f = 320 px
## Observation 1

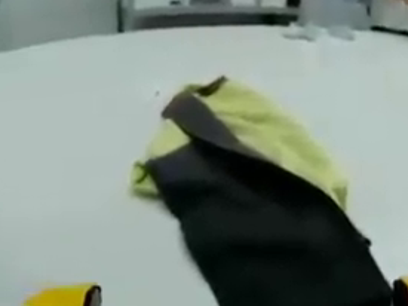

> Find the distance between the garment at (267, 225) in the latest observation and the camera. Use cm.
22.3 centimetres
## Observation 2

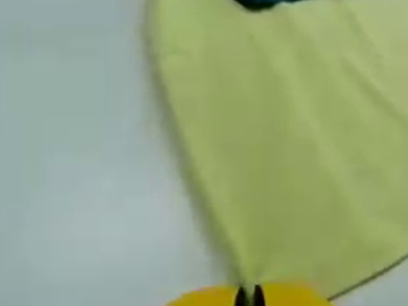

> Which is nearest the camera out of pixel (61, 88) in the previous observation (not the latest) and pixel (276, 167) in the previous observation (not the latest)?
pixel (276, 167) in the previous observation (not the latest)
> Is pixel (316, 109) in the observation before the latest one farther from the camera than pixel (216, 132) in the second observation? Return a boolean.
true
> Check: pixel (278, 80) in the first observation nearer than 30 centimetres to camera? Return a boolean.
false
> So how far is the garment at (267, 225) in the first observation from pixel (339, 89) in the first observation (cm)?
44.1 centimetres
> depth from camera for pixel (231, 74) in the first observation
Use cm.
60.8 centimetres
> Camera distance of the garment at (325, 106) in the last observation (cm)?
17.7 centimetres
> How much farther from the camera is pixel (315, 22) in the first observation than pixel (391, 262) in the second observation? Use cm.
114.1 centimetres
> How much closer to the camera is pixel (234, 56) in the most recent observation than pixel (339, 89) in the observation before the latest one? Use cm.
37.9 centimetres
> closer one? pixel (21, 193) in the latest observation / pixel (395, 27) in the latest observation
pixel (21, 193) in the latest observation
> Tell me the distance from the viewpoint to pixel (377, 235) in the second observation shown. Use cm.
14.1 centimetres
